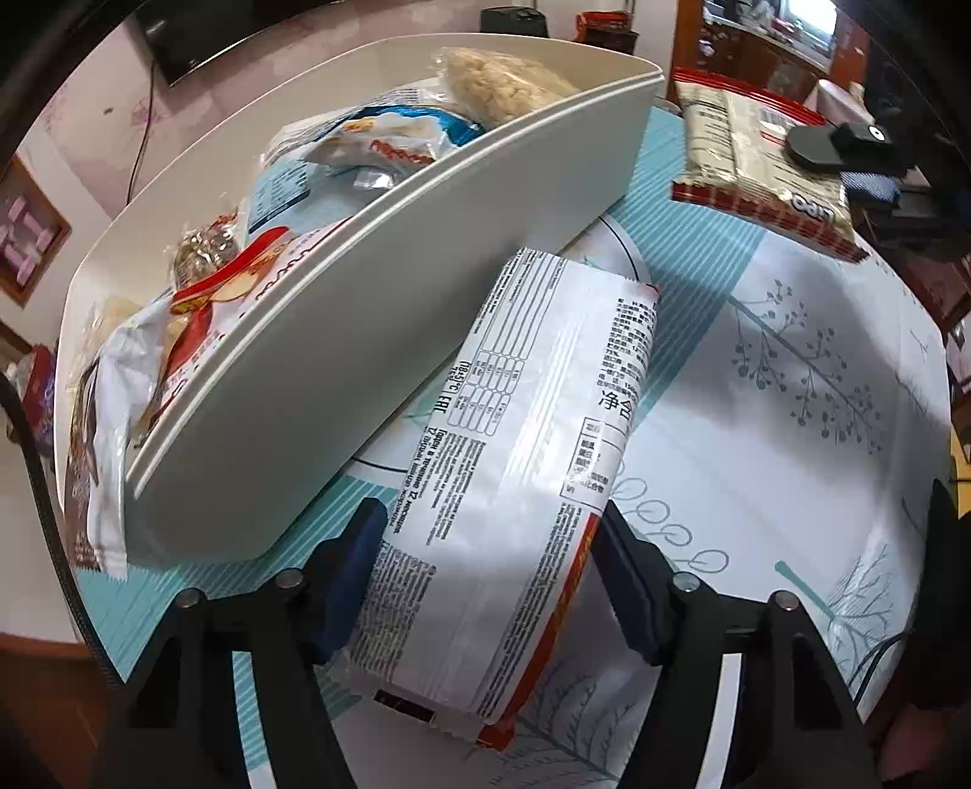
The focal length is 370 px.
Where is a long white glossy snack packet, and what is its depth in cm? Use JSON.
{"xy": [528, 437], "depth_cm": 10.2}
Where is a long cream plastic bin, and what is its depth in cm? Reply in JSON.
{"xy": [377, 340], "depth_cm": 10.7}
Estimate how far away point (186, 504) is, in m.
0.075
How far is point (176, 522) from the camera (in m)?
0.075
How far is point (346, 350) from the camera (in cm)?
9.8
